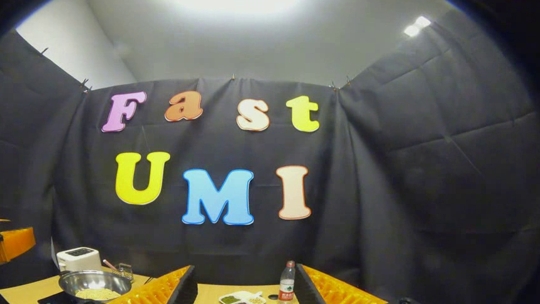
Checking: how far is the surface at (80, 248) from my camera right now? Use a full sentence.
The distance between the camera and the surface at (80, 248) comes out to 51.8 centimeters.

Checking: how far is the surface at (345, 68) from my camera right now? Use a full sentence.
The distance between the camera and the surface at (345, 68) comes out to 269.2 centimeters.

Checking: how far is the surface at (110, 92) from my camera right now? Use a full sentence.
The distance between the camera and the surface at (110, 92) comes out to 109.6 centimeters.

Checking: how far is the surface at (345, 45) from my camera right now? Use a full sentence.
The distance between the camera and the surface at (345, 45) comes out to 225.6 centimeters.

Checking: how far is the surface at (314, 61) from my camera right now? Use a full sentence.
The distance between the camera and the surface at (314, 61) comes out to 258.7 centimeters.

